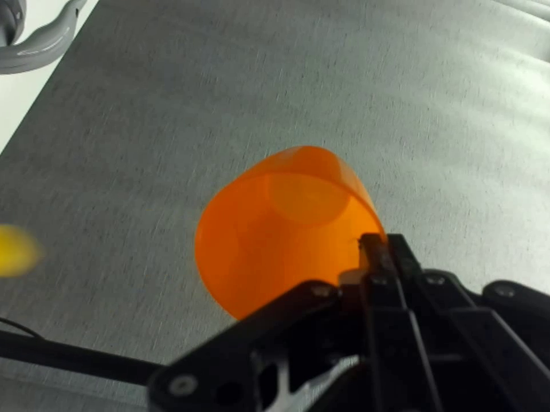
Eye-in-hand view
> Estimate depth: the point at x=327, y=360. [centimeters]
It's roughly 12.3 cm from the lens.
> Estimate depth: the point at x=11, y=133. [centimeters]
It's roughly 56.1 cm from the lens.
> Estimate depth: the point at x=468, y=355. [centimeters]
It's roughly 8.9 cm from the lens.
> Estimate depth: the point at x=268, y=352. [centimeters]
It's roughly 9.9 cm from the lens.
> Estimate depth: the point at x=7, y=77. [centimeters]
It's roughly 52.4 cm from the lens.
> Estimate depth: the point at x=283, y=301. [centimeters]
It's roughly 11.6 cm from the lens.
